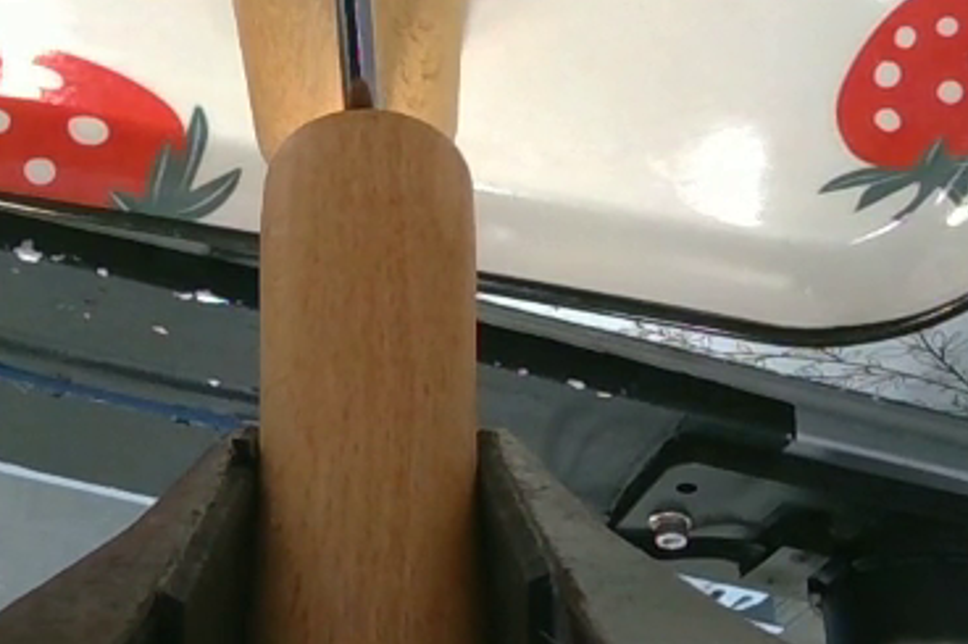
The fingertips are 11.4 centimeters off the work surface.
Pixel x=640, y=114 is 0.0 centimeters above the work surface.
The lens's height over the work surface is 19.2 centimeters.
